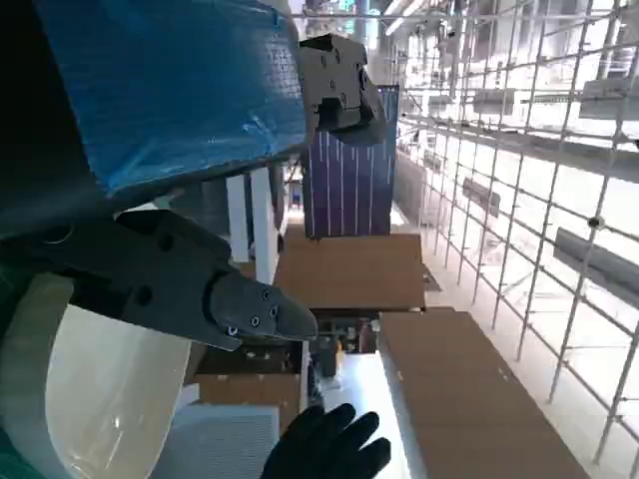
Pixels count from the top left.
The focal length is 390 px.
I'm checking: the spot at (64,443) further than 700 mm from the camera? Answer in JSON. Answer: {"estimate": false}
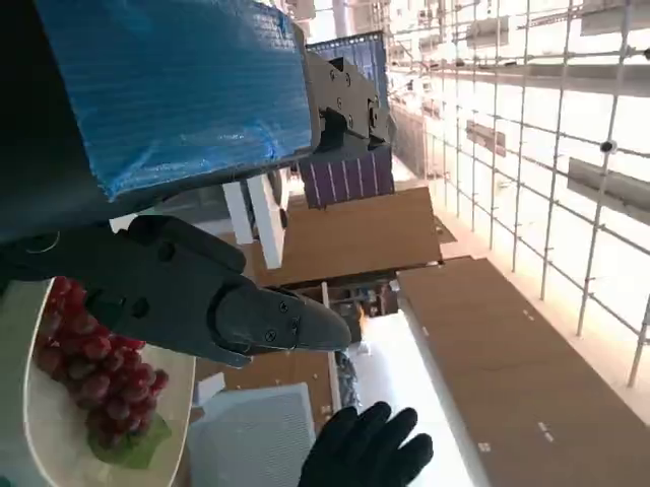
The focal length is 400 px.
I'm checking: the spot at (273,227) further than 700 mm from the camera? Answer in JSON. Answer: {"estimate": true}
